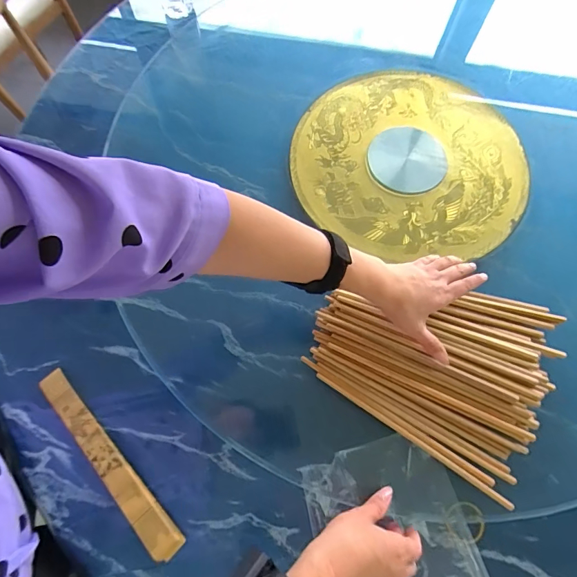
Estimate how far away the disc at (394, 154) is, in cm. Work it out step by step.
Edge pixels: (289, 165), (529, 165)
Real size: about 38.7 cm
Size in pixels = 529 - 289 = 240 px
Focal length: about 400 px
Depth = focal length * real size / size in pixels = 400 * 38.7 / 240 = 64.5 cm
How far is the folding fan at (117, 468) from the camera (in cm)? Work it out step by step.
Edge pixels: (46, 376), (173, 556)
Real size: about 28.0 cm
Size in pixels = sqrt((173 - 46)^2 + (556 - 376)^2) = 220 px
Depth = focal length * real size / size in pixels = 400 * 28.0 / 220 = 50.9 cm
